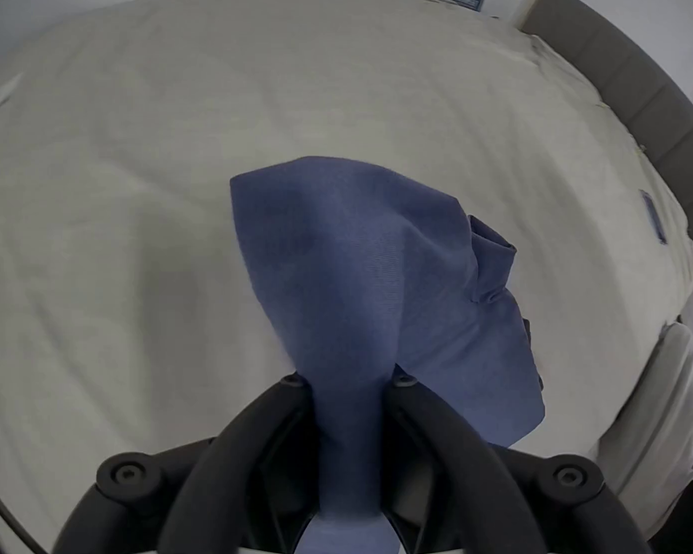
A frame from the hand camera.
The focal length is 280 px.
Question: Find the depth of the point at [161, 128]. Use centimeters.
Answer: About 21.9 cm.

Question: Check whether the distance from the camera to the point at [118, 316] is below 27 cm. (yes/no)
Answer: Yes.

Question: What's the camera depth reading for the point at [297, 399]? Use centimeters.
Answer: About 8.8 cm.

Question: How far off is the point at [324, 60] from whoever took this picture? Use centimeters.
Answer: About 31.1 cm.

